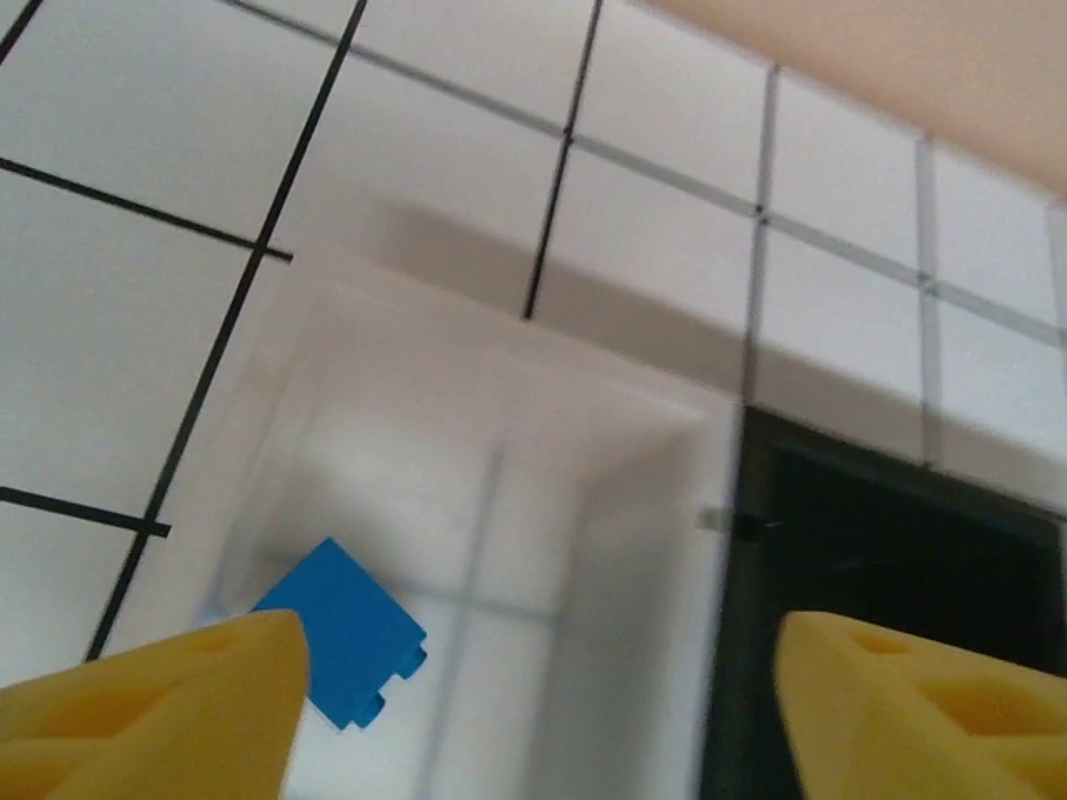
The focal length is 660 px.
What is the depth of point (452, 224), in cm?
25.9
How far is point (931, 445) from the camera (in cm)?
30.3
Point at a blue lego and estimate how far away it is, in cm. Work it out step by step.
Pixel: (364, 640)
Edge pixels: (281, 580), (384, 682)
Size in the image = √((384 − 281)² + (682 − 580)²) = 145 px
Physical size ≈ 3.8 cm
Depth = focal length × physical size ÷ size in the image = 660 × 3.8 ÷ 145 = 17.3 cm
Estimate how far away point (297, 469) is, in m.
0.210
